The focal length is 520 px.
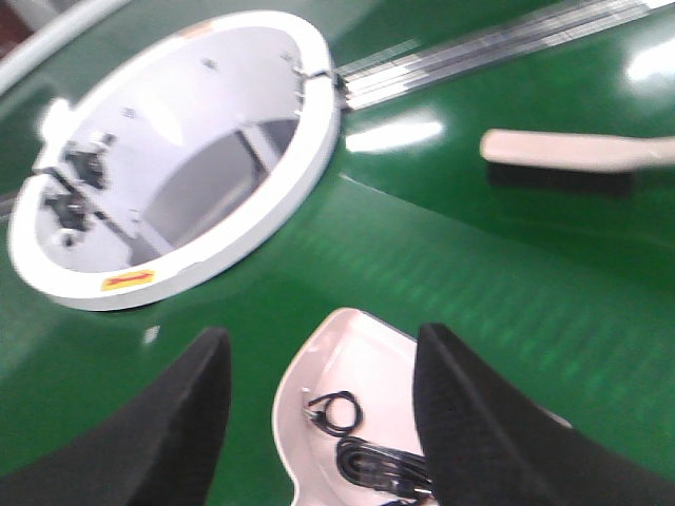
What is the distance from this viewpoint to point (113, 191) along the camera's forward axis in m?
1.036

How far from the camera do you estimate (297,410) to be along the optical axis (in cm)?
46.5

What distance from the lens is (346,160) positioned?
28.78 inches

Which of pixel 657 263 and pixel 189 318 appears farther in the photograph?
pixel 189 318

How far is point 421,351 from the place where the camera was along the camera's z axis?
115 millimetres

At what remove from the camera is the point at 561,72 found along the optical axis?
684 mm

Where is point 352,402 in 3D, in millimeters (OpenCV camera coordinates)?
(29, 159, 485)

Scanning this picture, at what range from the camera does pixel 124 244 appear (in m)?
1.016

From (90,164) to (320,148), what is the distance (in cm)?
50.3

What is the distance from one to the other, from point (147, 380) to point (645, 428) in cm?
49.7

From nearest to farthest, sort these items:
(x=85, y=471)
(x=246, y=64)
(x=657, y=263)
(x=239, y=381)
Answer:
(x=85, y=471) → (x=657, y=263) → (x=239, y=381) → (x=246, y=64)

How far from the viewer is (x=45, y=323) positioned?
0.749 metres

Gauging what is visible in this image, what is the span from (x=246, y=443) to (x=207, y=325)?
163 millimetres

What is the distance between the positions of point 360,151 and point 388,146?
4.1cm

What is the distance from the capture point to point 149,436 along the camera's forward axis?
0.242 feet

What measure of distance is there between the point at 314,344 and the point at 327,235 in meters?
0.183

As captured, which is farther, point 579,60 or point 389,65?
point 389,65

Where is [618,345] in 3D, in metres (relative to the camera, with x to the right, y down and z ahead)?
(0.247, 0.095, 0.437)

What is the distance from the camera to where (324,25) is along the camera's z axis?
103.7cm

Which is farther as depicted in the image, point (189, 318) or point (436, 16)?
point (436, 16)

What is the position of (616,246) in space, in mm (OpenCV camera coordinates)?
(278, 14, 494)

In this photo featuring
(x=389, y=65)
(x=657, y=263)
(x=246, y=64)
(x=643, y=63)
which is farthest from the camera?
(x=246, y=64)

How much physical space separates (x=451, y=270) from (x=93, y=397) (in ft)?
1.452
